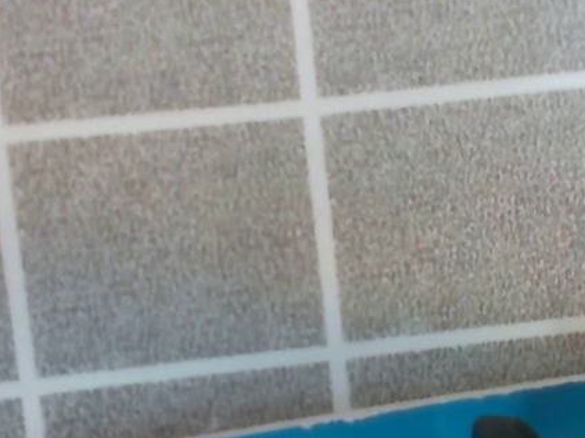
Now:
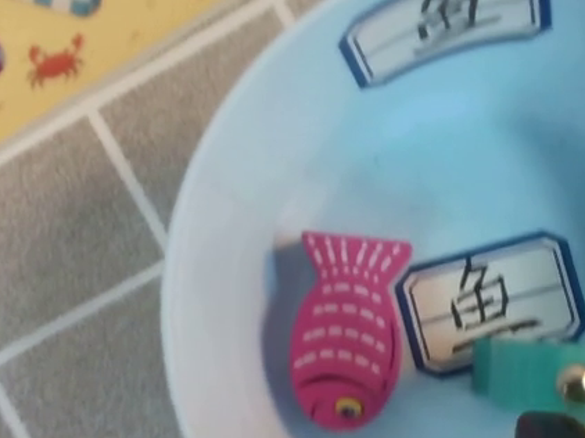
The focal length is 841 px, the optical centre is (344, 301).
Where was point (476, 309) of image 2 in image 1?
out of view
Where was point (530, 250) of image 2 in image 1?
out of view
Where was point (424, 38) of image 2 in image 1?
out of view
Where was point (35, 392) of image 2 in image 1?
out of view
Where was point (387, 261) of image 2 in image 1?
out of view
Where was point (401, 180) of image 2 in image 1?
out of view
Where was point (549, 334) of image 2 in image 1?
out of view
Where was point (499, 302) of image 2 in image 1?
out of view
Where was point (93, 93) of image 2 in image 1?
out of view
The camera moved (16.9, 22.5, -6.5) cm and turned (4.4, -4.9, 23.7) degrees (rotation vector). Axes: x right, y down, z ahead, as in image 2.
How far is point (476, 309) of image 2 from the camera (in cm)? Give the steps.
Match in image 1: out of view, so can't triangulate
Depth by eye ≈ 17.9 cm
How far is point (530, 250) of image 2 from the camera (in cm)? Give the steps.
Match in image 1: out of view, so can't triangulate
Depth by eye ≈ 18.0 cm
